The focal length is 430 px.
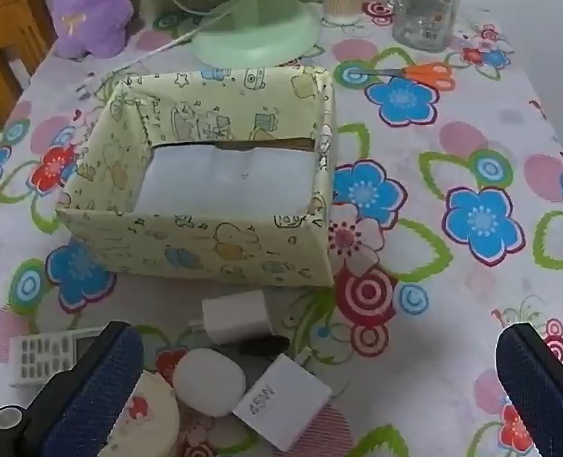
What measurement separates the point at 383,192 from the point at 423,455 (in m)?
0.229

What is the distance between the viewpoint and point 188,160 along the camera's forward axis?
0.414 metres

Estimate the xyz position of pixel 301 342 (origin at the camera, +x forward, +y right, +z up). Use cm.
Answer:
(31.8, 1.4, -8.7)

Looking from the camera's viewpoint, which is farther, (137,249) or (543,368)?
(137,249)

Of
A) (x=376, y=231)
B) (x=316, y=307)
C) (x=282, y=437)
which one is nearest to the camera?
(x=282, y=437)

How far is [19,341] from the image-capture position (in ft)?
1.027

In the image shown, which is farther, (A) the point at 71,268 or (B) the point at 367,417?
(A) the point at 71,268

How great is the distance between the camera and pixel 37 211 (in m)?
0.411

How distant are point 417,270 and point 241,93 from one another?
21.1 centimetres

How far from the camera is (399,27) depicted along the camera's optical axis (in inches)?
19.16

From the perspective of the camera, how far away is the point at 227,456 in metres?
0.276

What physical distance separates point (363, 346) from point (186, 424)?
14.6 centimetres

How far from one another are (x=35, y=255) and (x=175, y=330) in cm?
17.8

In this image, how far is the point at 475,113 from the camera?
16.79 inches

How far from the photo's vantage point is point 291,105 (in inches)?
14.25

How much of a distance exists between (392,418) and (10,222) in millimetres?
422

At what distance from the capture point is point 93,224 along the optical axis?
0.930 feet

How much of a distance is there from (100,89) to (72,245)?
0.781 feet

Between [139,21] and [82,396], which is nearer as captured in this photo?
[82,396]

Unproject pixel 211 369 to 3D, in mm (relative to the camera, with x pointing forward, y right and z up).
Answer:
(298, -52, -102)

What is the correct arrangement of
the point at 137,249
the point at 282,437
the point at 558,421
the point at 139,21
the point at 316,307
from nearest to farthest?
the point at 558,421
the point at 282,437
the point at 137,249
the point at 316,307
the point at 139,21

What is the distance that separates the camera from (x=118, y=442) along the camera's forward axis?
0.250 m

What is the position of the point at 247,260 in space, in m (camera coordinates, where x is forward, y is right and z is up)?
(0.298, -0.024, -0.022)
